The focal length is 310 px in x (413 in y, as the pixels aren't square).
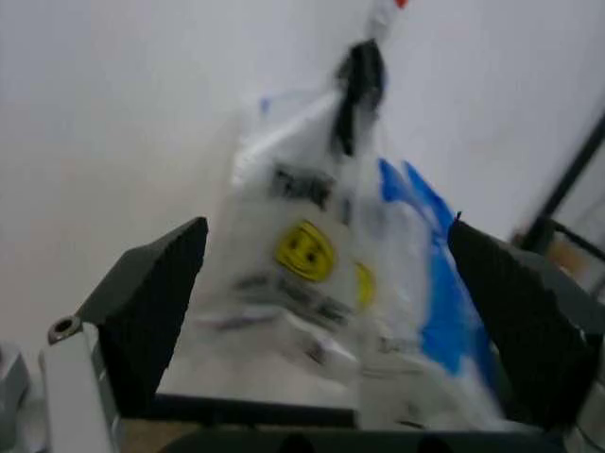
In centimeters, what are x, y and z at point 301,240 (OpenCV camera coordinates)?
(0.0, 1.4, 50.7)

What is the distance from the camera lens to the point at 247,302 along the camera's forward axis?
50.3 cm

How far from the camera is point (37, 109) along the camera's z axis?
0.35m

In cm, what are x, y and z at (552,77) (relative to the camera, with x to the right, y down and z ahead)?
(45.3, -20.5, 54.9)

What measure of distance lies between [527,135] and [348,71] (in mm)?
407

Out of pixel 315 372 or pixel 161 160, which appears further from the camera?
pixel 315 372

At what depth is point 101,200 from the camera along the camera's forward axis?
1.348 ft

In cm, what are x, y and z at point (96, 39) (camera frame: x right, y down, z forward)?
(-23.1, -16.1, 34.2)

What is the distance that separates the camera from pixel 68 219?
408mm

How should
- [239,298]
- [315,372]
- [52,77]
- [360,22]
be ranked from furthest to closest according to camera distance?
[315,372], [239,298], [360,22], [52,77]

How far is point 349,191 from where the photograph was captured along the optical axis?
18.79 inches

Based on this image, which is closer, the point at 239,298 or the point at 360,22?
the point at 360,22

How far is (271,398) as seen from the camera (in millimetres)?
680

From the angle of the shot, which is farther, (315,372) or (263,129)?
(315,372)

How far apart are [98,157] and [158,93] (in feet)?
0.33

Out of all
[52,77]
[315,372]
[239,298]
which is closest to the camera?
[52,77]

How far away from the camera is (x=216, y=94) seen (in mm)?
402

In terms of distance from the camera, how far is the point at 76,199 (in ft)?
1.31

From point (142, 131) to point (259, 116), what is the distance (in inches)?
5.98

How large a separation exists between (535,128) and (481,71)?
0.599 feet

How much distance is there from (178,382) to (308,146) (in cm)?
41.8

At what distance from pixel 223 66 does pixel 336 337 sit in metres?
0.38

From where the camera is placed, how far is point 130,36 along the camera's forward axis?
13.78 inches
